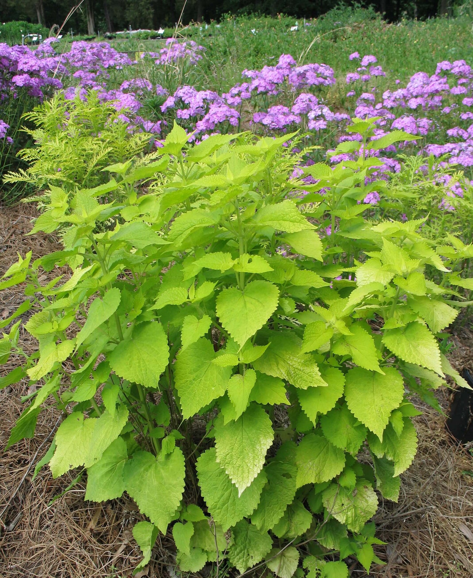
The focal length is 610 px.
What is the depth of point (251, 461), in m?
0.82
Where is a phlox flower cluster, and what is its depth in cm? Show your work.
Location: (178, 52)
Opposite edges: (143, 55), (205, 49)
Span in pixels = √((205 - 143)² + (55 - 49)²) = 62 px
True span ≈ 23.8 cm
Depth = focal length · true span / span in pixels = 610 · 23.8 / 62 = 234.2 cm
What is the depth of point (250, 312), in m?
0.80
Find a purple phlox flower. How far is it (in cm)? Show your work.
Location: (276, 117)
Opposite edges: (253, 118), (300, 117)
Span in pixels = √((300 - 253)² + (118 - 117)²) = 47 px
True span ≈ 12.2 cm
Depth = focal length · true span / span in pixels = 610 · 12.2 / 47 = 158.3 cm
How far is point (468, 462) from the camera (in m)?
1.13
